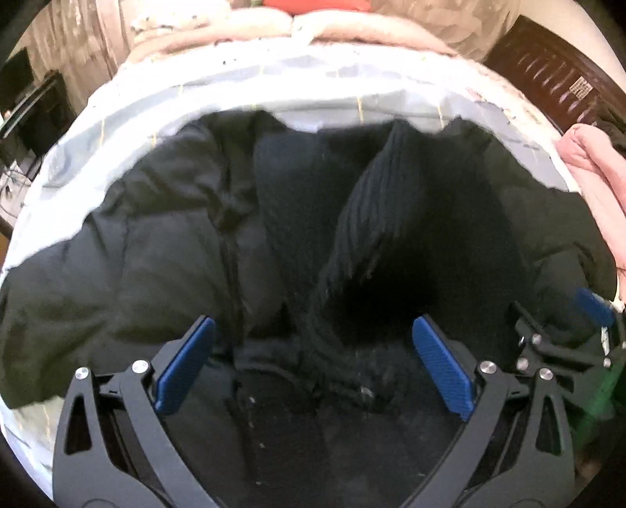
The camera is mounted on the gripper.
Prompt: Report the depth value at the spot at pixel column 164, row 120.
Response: About 0.320 m

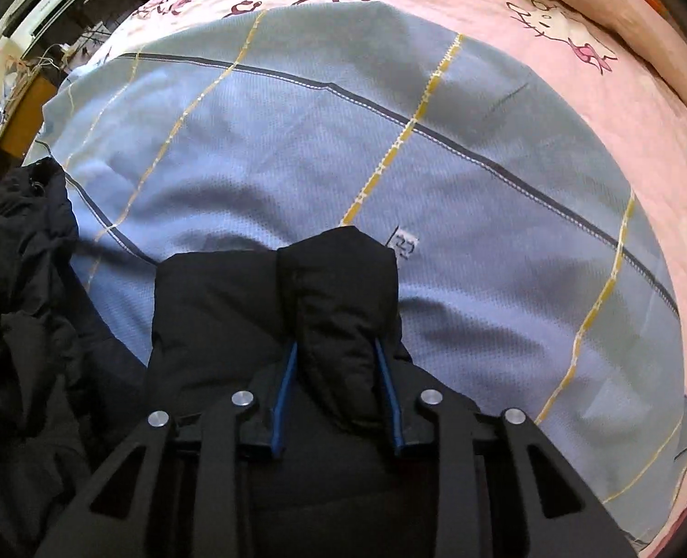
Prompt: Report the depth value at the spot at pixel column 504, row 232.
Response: About 0.136 m

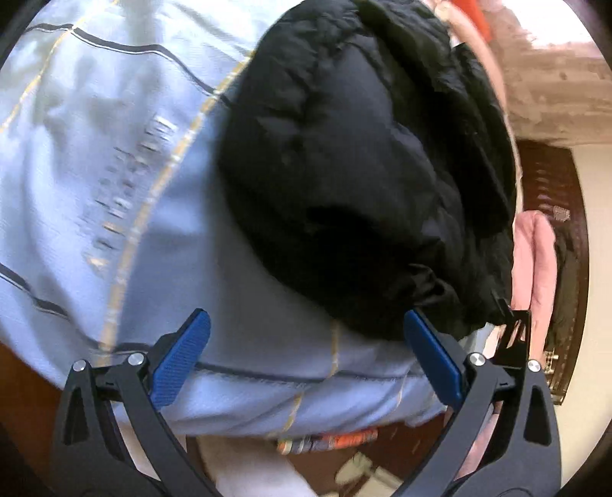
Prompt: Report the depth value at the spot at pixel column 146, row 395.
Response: About 0.045 m

